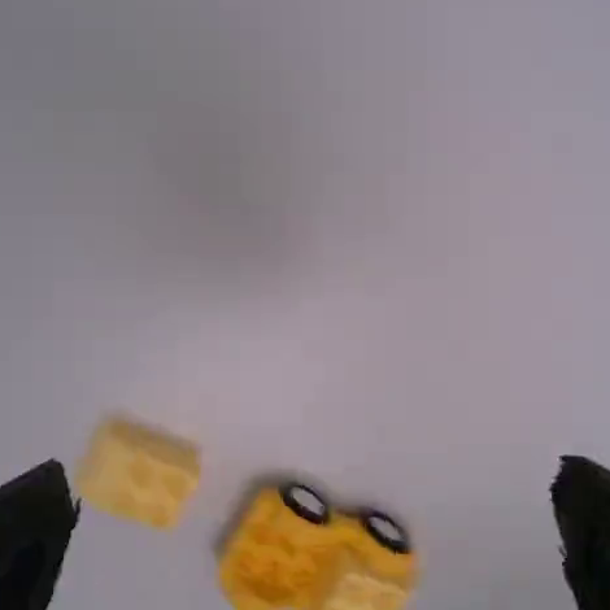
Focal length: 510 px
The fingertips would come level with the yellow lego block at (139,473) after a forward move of 94 mm.
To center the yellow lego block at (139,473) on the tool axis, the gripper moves 76 mm left and 90 mm down.
